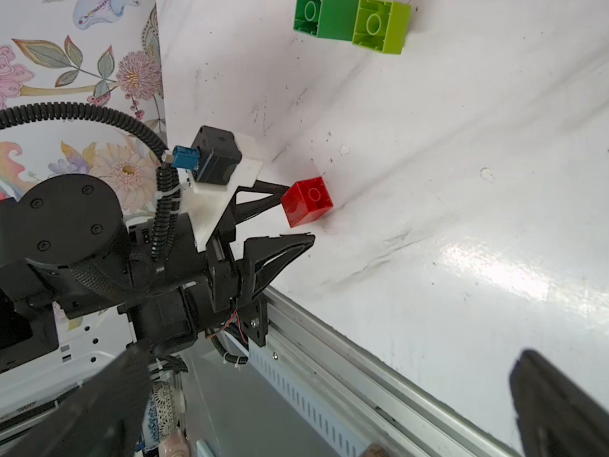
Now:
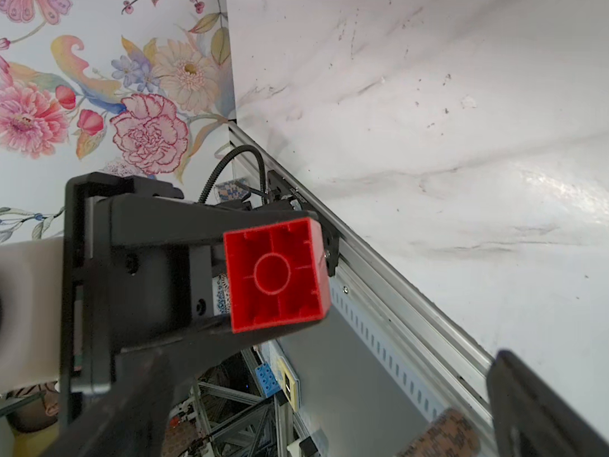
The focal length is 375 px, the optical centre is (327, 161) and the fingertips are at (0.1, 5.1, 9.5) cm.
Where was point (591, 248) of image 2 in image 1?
[432, 239]
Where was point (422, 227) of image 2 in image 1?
[328, 265]
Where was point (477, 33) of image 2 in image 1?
[341, 99]
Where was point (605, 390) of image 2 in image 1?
[465, 359]
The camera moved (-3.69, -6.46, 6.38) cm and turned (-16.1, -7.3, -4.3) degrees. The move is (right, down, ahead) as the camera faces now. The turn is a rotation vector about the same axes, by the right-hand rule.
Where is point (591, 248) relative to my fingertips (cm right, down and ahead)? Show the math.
In image 1: (432, 239)
Lens distortion: small
Corrected for the turn = (432, 239) rotated by (16.1, 7.3, 4.3) degrees = (481, 143)
Disparity in x = 481 - 591 = -110 px
Pixels from centre = 481 - 327 = 154 px
Depth = (focal length · move right - pixels from centre · move ahead) / disparity = (375 · (-3.69) - 154 · 6.38) / (-110) = (-1383.75 - 982.52) / (-110) = -2366.27 / (-110) = 21.5 cm
Right of the camera ≈ 15.2 cm
Down from the camera ≈ 4.7 cm
From the fingertips = (right, down, depth) - fingertips = (15.2, 4.7, 21.5) - (0.1, 5.1, 9.5) = (15.1, -0.4, 12.0) cm
Is that point where the fingertips would close? no
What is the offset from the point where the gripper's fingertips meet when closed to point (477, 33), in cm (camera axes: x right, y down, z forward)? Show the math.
In image 1: (341, 99)
Lens distortion: small
Corrected for the turn = (341, 99) rotated by (16.1, 7.3, 4.3) degrees = (403, -16)
Disparity in x = 403 - 477 = -74 px
Pixels from centre = 403 - 327 = 76 px
Depth = (focal length · move right - pixels from centre · move ahead) / disparity = (375 · (-3.69) - 76 · 6.38) / (-74) = (-1383.75 - 484.88) / (-74) = -1868.63 / (-74) = 25.3 cm
Right of the camera ≈ 10.1 cm
Down from the camera ≈ -8.1 cm
From the fingertips = (right, down, depth) - fingertips = (10.1, -8.1, 25.3) - (0.1, 5.1, 9.5) = (10.0, -13.2, 15.8) cm
Is that point where the fingertips would close? no
